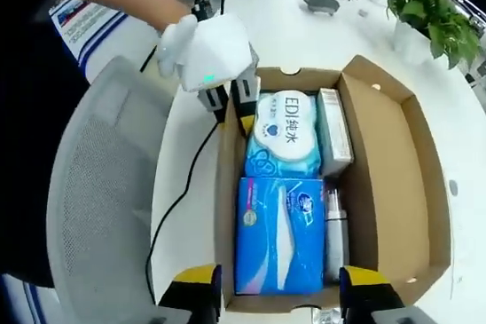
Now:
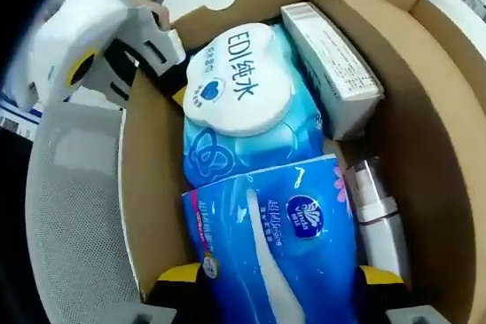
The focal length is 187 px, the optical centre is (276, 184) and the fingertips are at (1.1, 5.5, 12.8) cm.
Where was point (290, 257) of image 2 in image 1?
[294, 219]
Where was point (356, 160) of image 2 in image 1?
[331, 187]
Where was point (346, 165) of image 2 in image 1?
[324, 190]
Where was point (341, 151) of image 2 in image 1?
[325, 181]
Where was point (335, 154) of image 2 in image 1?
[322, 180]
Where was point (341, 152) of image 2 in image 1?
[325, 181]
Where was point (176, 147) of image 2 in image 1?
[235, 150]
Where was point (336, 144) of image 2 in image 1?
[324, 176]
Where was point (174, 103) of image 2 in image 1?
[238, 120]
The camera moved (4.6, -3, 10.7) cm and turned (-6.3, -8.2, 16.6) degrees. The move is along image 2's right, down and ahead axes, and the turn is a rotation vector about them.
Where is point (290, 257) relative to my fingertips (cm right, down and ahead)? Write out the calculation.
Match in image 1: (294, 219)
Lens distortion: small
Corrected for the turn = (294, 219) rotated by (6.3, 8.2, -16.6) degrees = (327, 188)
Disparity in y = 188 - 257 = -69 px
Pixels from centre = 188 - 184 = 4 px
Depth = (focal length * move down - pixels from centre * move ahead) / disparity = (187 * (-3) - 4 * 10.7) / (-69) = (-561 - 42.8) / (-69) = -603.8 / (-69) = 8.8 cm
Right of the camera: about 0.7 cm
Down from the camera: about 3.6 cm
Offset = (right, down, depth) - fingertips = (0.7, 3.6, 8.8) - (1.1, 5.5, 12.8) = (-0.4, -1.9, -4.0) cm
Between the fingers? no
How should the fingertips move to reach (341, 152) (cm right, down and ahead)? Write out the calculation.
Match in image 1: (325, 181)
Lens distortion: too large to triangulate
Estimated depth: about 14.0 cm
Right of the camera: about 5.2 cm
Down from the camera: about -2.5 cm
Offset = (right, down, depth) - fingertips = (5.2, -2.5, 14.0) - (1.1, 5.5, 12.8) = (4.1, -8.0, 1.2) cm
Between the fingers? no
